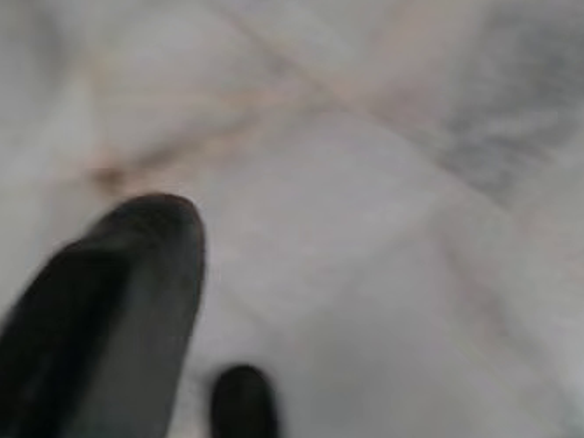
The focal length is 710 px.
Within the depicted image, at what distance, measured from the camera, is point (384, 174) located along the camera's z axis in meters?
0.706

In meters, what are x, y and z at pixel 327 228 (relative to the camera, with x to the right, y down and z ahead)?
(0.035, 0.009, 0.703)

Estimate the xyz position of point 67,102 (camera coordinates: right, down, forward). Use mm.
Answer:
(-261, -136, 831)

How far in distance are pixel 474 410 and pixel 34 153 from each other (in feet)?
1.833

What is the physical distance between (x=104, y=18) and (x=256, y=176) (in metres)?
0.286

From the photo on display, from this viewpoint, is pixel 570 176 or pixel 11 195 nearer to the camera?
pixel 570 176

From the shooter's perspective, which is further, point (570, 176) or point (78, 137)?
point (78, 137)

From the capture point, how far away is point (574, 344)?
2.067 feet

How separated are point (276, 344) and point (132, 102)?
0.330 m

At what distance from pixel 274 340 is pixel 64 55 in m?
0.431

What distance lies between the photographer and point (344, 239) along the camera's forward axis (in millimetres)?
696

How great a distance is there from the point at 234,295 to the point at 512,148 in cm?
31.3

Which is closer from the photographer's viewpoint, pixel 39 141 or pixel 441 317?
pixel 441 317

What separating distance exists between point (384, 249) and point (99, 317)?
2.059 ft

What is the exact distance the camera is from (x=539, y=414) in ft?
2.047

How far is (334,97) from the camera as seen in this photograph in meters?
0.750

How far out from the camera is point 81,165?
0.811 m

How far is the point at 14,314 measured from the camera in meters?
0.068

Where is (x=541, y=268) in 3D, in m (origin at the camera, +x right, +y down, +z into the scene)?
(0.233, 0.047, 0.650)

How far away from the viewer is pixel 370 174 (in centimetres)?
70.9

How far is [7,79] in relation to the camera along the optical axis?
85.1 cm
